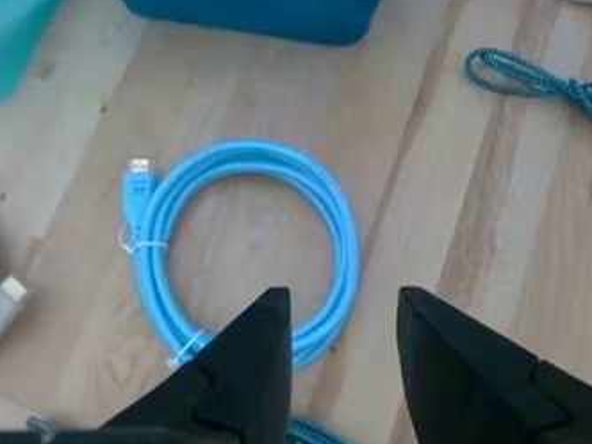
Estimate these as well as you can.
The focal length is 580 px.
* **range delta point (45,211) minus point (478,375):** 29 centimeters.
* **point (509,432)/point (129,193) farther from lens:** Point (129,193).
* **camera range to point (173,234):** 35 centimeters.
